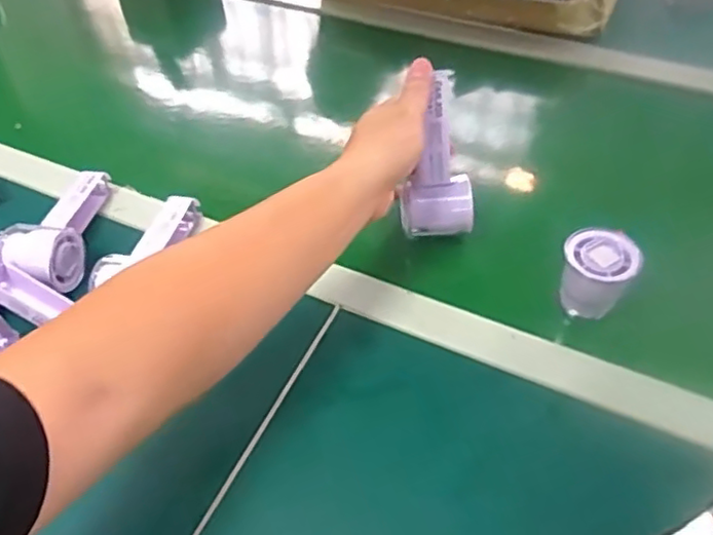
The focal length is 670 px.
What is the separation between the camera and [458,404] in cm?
51.6

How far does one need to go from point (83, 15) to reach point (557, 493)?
132.8 centimetres

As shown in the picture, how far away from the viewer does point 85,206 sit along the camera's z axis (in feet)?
2.121

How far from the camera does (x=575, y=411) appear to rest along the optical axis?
1.644ft

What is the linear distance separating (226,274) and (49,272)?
237 millimetres

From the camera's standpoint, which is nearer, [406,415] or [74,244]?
[406,415]

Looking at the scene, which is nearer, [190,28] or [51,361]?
[51,361]

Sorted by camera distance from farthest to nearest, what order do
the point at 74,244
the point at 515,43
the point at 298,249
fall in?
1. the point at 515,43
2. the point at 74,244
3. the point at 298,249

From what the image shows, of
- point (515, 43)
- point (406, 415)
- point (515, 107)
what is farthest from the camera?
point (515, 107)

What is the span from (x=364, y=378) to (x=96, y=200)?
1.128ft

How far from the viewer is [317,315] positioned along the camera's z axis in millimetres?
582

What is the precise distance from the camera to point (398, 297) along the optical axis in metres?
0.589

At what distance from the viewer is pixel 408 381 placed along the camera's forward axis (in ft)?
1.747

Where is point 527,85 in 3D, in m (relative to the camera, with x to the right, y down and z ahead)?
(0.221, -0.237, 0.892)

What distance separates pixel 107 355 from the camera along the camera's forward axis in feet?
1.219

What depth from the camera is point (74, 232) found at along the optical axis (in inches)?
23.68

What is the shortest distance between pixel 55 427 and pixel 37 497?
35 millimetres

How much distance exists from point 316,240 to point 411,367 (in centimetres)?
14.3

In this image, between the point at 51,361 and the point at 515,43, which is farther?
the point at 515,43

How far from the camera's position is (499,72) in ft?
2.925

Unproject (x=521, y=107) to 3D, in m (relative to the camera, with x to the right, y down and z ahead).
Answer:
(0.532, -0.521, 2.226)

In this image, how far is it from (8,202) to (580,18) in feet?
2.261

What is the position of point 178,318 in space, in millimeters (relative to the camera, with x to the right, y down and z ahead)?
(-110, 32, 401)
